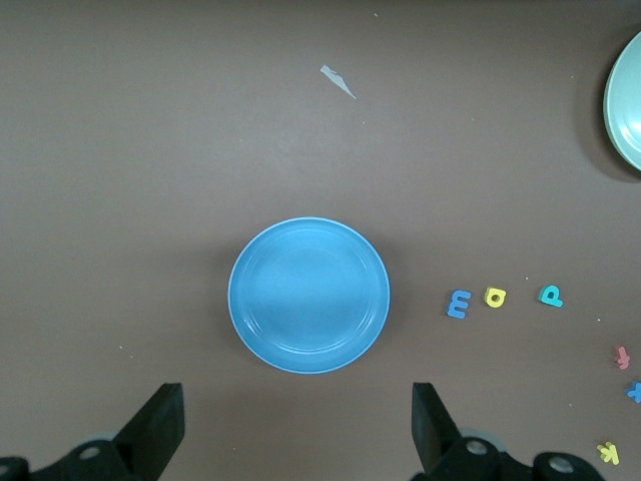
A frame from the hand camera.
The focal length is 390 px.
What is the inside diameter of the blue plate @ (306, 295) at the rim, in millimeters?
Approx. 188 mm
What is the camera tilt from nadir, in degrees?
Approx. 9 degrees
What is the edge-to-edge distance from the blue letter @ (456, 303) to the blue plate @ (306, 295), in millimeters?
Approx. 85 mm
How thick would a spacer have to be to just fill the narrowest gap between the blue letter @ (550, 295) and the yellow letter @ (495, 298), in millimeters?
Approx. 48 mm
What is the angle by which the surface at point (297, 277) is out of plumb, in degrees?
Approx. 89 degrees
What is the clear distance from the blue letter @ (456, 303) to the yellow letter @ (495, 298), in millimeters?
Approx. 16 mm
